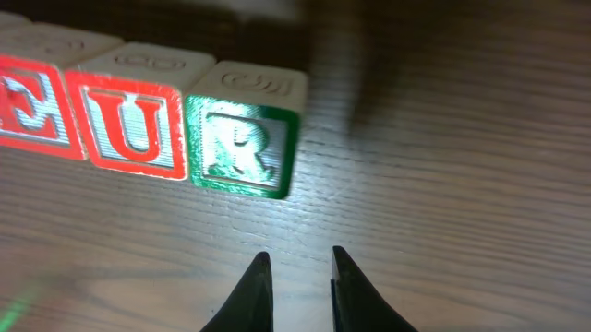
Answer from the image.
Across, is the cube located at (245,102) bigger than 0.06 m? Reply YES or NO. NO
Estimate how far from the lens the cube located at (245,102) is. Reply in plain English. 0.073 m.
